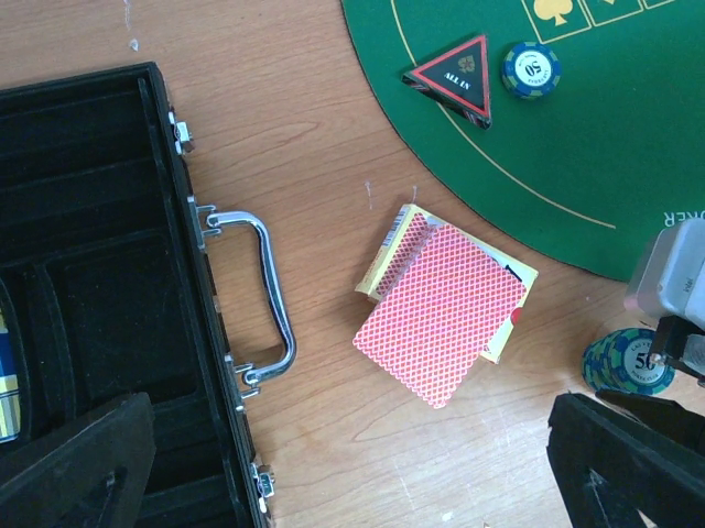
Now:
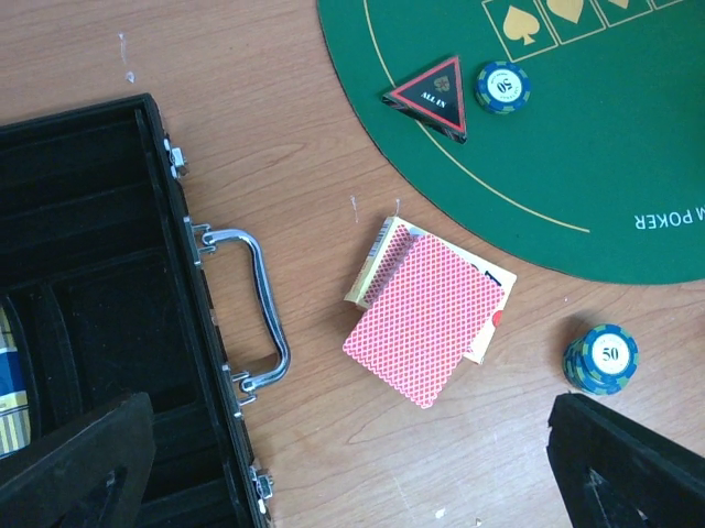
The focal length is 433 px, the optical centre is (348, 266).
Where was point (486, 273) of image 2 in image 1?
[506, 267]
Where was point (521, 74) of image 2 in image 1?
[551, 56]
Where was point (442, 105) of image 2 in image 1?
[466, 86]
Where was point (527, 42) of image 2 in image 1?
[558, 22]
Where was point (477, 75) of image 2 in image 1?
[504, 56]
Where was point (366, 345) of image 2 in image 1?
[377, 340]
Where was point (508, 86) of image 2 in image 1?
[537, 69]
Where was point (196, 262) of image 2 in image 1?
[200, 245]
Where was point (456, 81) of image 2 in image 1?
[482, 62]
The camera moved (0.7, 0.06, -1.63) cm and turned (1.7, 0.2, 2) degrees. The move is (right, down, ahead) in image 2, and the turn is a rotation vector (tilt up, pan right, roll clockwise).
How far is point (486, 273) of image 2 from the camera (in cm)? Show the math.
Same point in image 1: (506, 267)
Lens distortion: small
Corrected for the turn = (506, 267) rotated by (-1.7, -0.2, -2) degrees = (505, 274)
Disparity in x = 505 − 486 = 19 px
Pixels from centre = 505 − 348 = 157 px
Depth = (focal length × move right − pixels from centre × move ahead) / disparity = (433 × 0.7 − 157 × (-1.63)) / 19 = (303.1 − (-255.91)) / 19 = 559.01 / 19 = 29.4 cm
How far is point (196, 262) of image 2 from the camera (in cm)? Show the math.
Same point in image 1: (200, 245)
Lens distortion: small
Corrected for the turn = (200, 245) rotated by (-1.7, -0.2, -2) degrees = (198, 263)
Disparity in x = 198 − 196 = 2 px, too small to triangulate
Depth ≈ 26.3 cm
